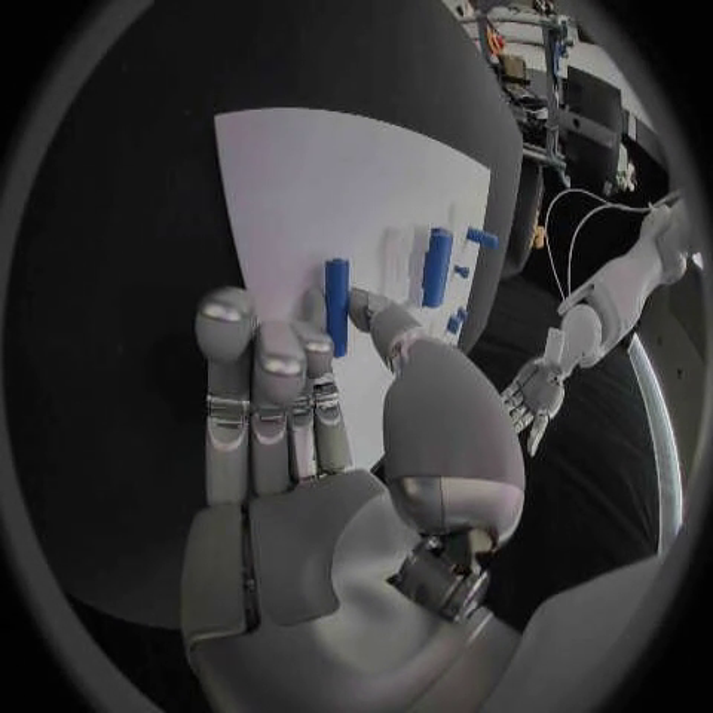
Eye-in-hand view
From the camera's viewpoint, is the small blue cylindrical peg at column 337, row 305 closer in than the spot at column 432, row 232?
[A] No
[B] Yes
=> [B] Yes
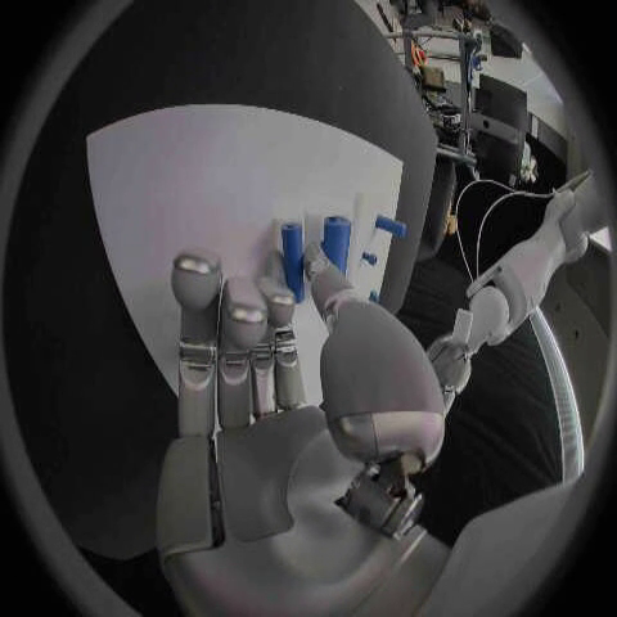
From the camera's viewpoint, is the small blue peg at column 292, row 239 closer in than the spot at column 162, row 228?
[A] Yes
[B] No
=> [B] No
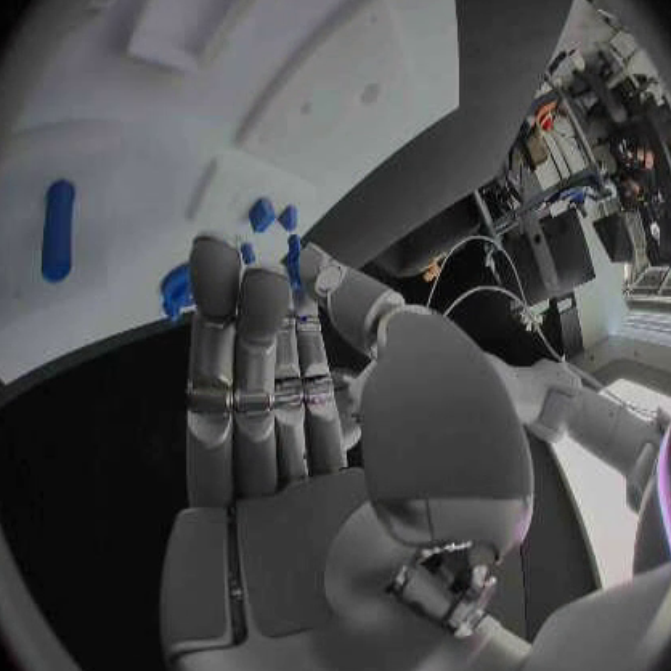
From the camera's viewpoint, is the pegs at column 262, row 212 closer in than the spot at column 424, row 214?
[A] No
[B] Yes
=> [B] Yes
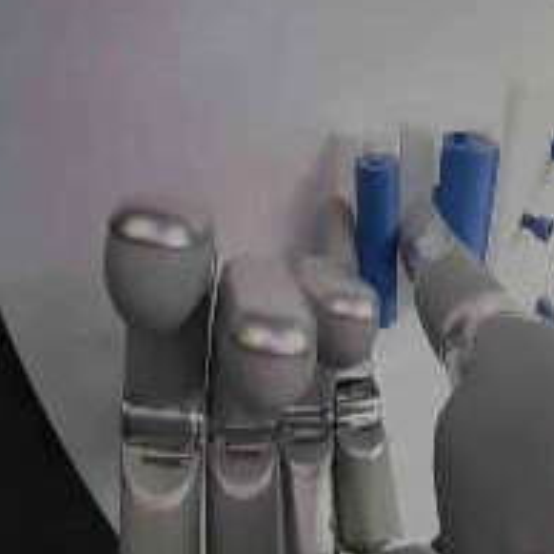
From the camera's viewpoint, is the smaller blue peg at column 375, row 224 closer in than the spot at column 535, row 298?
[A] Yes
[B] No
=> [A] Yes
